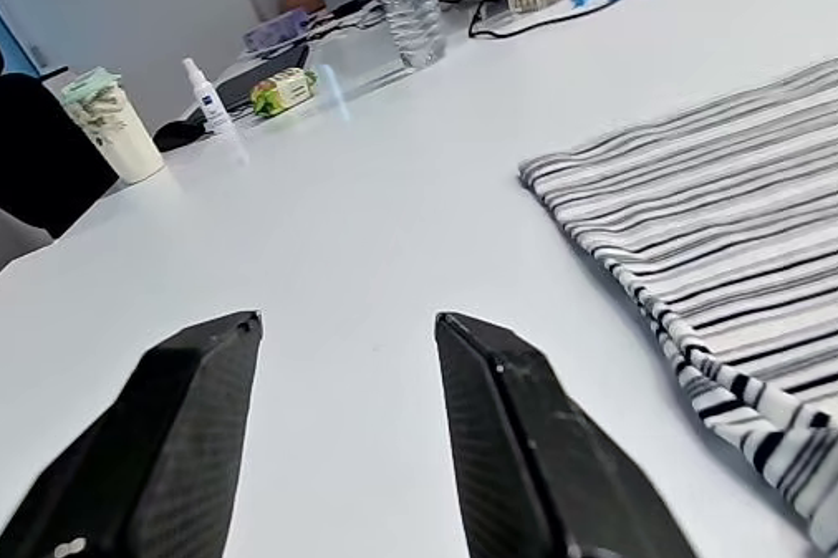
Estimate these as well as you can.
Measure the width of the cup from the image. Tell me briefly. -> 7.8 centimetres
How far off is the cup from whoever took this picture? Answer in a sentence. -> The camera is 75.4 centimetres from the cup.
